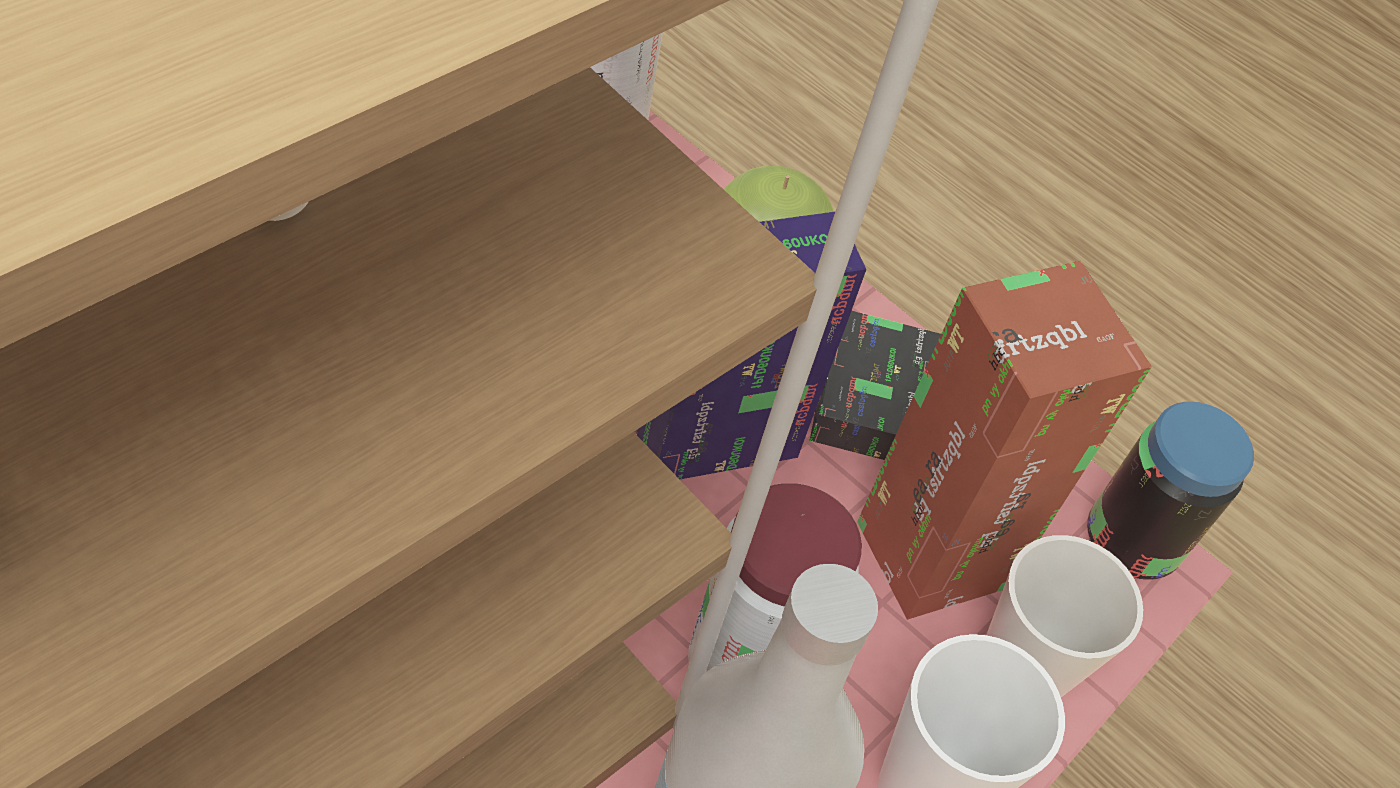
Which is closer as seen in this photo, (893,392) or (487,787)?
(487,787)

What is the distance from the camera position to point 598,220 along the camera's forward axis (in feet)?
1.68

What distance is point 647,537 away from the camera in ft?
2.11

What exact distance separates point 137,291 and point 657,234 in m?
0.17

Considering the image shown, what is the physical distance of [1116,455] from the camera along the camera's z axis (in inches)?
73.78

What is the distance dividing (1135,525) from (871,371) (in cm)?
18.0

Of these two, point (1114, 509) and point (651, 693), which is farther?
point (1114, 509)

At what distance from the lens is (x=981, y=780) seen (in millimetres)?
688

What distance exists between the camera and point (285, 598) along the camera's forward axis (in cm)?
41.2

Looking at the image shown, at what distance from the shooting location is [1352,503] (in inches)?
74.23

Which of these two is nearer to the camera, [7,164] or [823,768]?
[7,164]

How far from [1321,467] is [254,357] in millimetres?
1727

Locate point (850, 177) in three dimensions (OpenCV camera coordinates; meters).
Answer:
(0.047, -0.067, 0.466)

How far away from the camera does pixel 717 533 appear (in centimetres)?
64.8

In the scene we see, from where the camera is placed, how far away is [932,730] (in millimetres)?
793

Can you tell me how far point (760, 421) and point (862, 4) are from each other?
1597 millimetres

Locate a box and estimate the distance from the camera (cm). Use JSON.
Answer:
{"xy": [871, 384], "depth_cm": 91.6}

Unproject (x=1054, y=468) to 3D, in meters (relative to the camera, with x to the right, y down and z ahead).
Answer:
(0.179, 0.038, 0.760)

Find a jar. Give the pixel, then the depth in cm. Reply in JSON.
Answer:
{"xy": [1171, 488], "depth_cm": 82.6}
